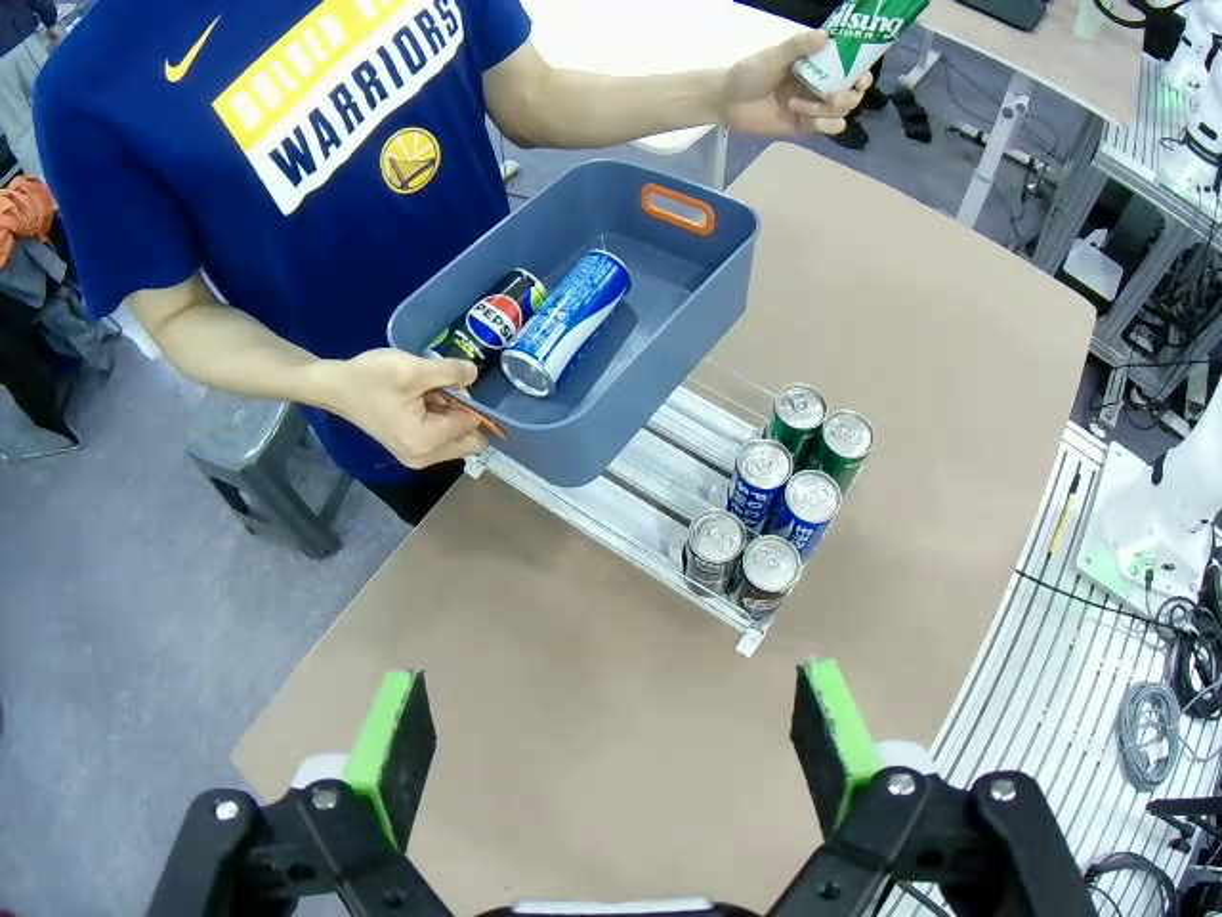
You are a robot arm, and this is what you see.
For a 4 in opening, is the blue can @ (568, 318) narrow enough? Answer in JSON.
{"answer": true}
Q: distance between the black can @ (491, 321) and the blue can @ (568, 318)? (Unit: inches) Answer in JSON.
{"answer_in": 2.4}
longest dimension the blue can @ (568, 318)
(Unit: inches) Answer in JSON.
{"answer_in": 5.4}
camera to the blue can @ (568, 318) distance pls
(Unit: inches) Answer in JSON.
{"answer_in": 21.0}
